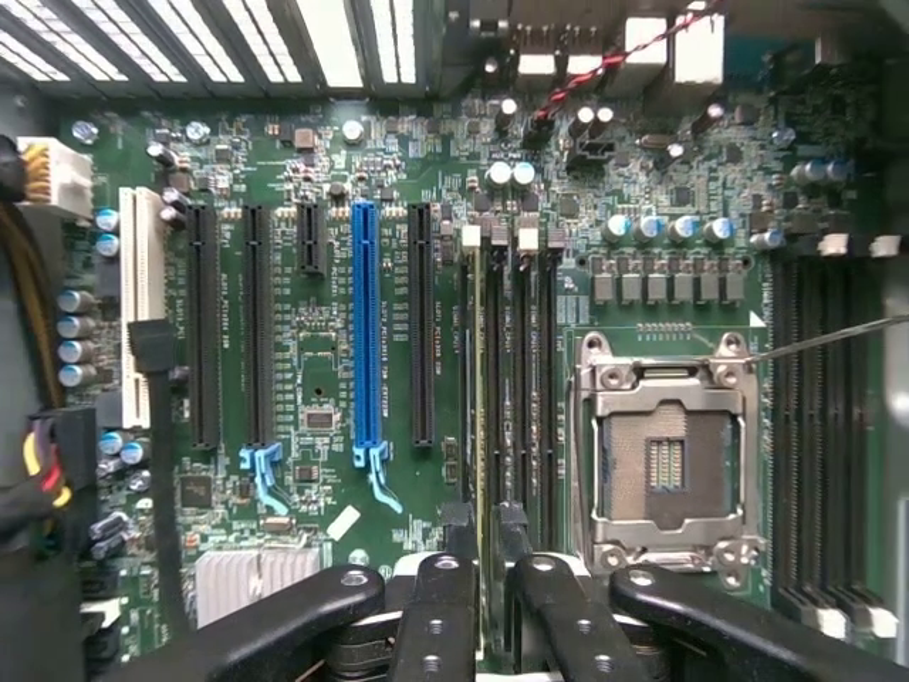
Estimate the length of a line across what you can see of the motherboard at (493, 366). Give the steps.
Real size ≈ 26.5 cm
Endpoints: (67, 385), (752, 355)
Size in the image = √((752 - 67)² + (385 - 355)²) = 686 px
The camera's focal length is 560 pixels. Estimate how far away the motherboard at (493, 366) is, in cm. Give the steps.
Distance = focal length × real size / size in the image = 560 × 26.5 / 686 = 21.6 cm
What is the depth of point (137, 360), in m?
0.192
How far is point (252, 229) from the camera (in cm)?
20.7
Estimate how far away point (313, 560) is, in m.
0.212
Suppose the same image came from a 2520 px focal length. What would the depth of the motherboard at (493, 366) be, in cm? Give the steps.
Distance = focal length × real size / size in the image = 2520 × 26.5 / 686 = 97.3 cm
